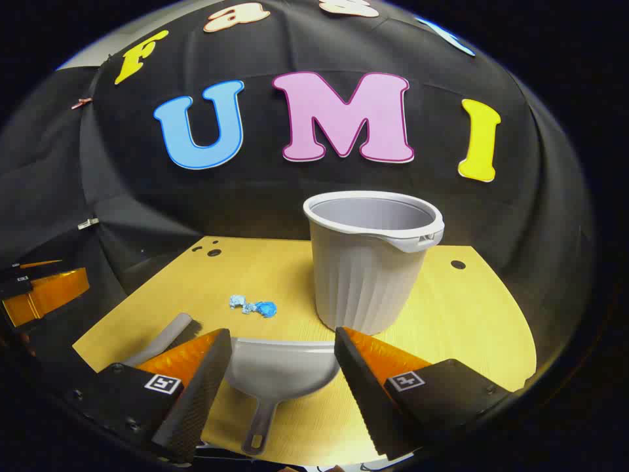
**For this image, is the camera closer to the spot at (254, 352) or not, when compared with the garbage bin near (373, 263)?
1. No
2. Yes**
1. No

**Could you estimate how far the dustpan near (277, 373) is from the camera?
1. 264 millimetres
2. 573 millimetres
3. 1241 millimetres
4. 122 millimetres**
1. 264 millimetres

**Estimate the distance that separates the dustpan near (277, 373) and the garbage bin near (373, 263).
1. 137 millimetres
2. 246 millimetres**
2. 246 millimetres

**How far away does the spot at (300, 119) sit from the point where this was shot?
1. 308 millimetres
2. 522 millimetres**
2. 522 millimetres

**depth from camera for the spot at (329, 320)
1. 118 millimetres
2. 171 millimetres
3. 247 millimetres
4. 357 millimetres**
4. 357 millimetres

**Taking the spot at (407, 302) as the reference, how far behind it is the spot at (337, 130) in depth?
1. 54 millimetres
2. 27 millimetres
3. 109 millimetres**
3. 109 millimetres

